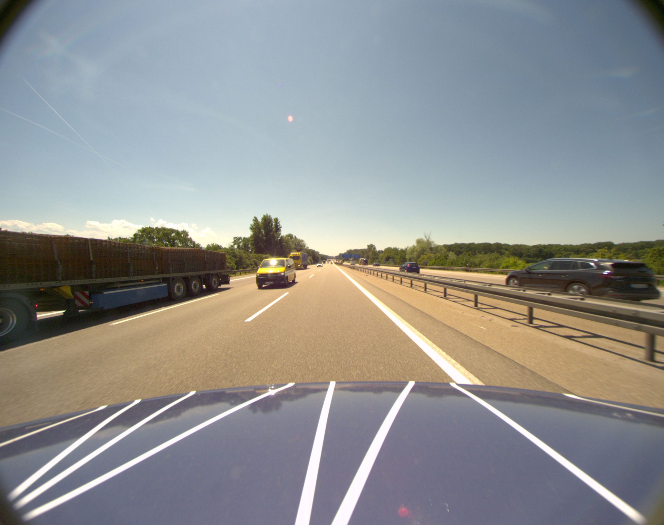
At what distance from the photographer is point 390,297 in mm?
10264

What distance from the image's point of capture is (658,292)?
608 centimetres

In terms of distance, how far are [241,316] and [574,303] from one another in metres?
12.2

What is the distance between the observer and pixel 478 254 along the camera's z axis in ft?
134

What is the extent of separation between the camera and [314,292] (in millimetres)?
12849

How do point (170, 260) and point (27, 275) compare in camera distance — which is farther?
point (170, 260)

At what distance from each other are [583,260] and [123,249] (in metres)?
37.5

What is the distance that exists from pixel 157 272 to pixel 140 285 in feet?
2.91

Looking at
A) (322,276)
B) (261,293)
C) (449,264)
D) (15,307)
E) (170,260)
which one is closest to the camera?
(15,307)

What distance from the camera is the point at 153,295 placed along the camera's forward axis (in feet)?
29.7

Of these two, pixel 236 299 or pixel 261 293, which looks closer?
pixel 236 299

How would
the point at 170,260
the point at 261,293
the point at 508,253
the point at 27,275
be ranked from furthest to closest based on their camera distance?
the point at 508,253 → the point at 261,293 → the point at 170,260 → the point at 27,275

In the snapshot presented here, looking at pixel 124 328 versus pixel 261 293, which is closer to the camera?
pixel 124 328

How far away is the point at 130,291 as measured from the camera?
8.10 meters

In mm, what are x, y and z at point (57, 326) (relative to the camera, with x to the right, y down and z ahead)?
(-8234, 1831, 6953)

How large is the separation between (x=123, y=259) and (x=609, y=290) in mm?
15462

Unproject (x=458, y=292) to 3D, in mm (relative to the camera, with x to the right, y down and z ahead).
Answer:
(4093, 894, 7601)

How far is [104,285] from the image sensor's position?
7102 millimetres

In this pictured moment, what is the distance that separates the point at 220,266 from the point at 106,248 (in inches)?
293

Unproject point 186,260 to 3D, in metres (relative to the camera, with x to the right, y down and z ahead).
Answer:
(-7.17, -0.24, 11.42)

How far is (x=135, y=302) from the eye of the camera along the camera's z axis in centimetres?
825

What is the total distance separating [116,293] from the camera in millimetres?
7566

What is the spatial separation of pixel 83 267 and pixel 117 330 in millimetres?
2170
